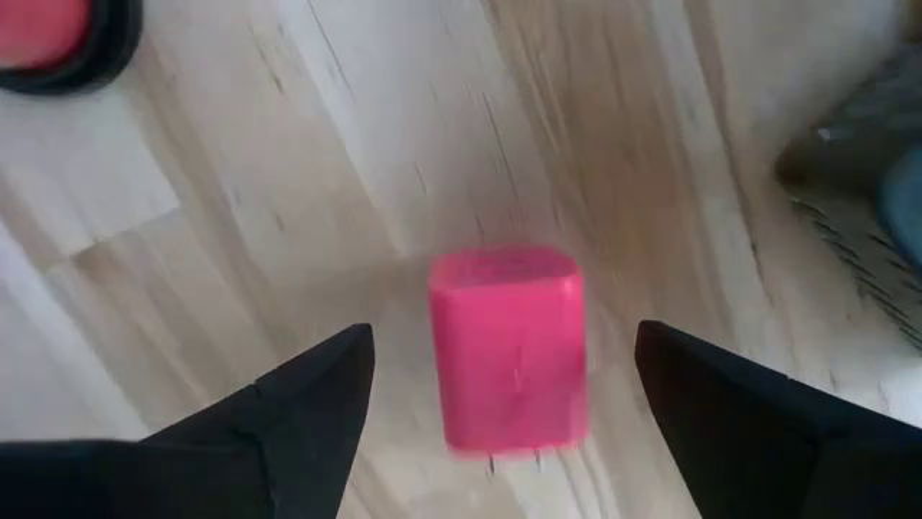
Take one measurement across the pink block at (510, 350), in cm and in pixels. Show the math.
Physical span ~ 3.2 cm
Endpoints: (436, 355), (586, 346)
Span in the image = sqrt((586 - 436)**2 + (355 - 346)**2) = 150 px
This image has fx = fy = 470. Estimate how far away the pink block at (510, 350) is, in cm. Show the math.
Depth = focal length * physical span / span in the image = 470 * 3.2 / 150 = 10.0 cm
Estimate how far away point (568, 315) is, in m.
0.096
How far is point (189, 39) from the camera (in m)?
0.110
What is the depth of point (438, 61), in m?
0.114
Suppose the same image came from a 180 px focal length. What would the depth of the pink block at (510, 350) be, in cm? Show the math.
Depth = focal length * physical span / span in the image = 180 * 3.2 / 150 = 3.8 cm
